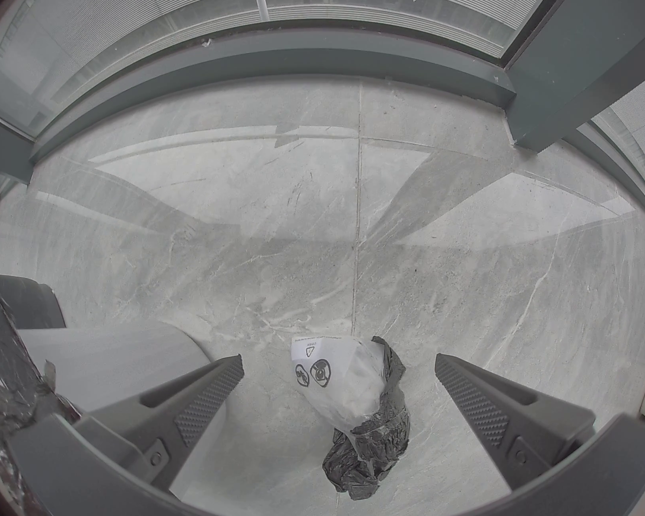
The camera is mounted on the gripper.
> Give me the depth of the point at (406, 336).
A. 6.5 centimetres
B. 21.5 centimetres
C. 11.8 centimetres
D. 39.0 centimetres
B
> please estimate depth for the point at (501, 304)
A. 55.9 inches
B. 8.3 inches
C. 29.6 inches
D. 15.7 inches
B
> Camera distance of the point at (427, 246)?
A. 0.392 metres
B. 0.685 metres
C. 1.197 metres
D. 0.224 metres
D
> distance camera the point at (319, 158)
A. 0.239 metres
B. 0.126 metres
A
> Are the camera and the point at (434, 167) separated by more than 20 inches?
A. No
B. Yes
A
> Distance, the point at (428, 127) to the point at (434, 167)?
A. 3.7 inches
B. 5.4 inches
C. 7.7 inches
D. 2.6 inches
D
